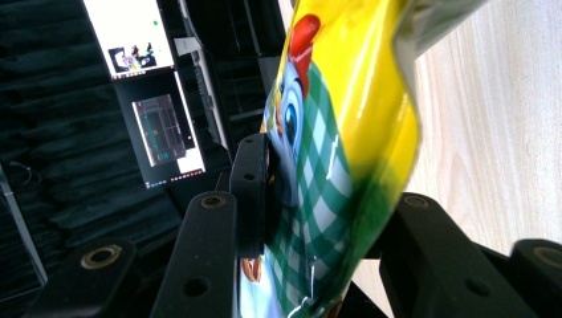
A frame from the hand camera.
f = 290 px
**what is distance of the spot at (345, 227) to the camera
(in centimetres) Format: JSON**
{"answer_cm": 6.2}

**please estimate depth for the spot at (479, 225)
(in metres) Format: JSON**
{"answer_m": 0.257}

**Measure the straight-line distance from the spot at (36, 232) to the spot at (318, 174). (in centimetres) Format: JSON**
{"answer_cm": 271.0}

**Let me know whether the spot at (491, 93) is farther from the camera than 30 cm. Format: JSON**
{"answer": false}

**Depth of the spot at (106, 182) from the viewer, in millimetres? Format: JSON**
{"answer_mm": 2083}

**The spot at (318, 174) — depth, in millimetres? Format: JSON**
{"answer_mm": 63}

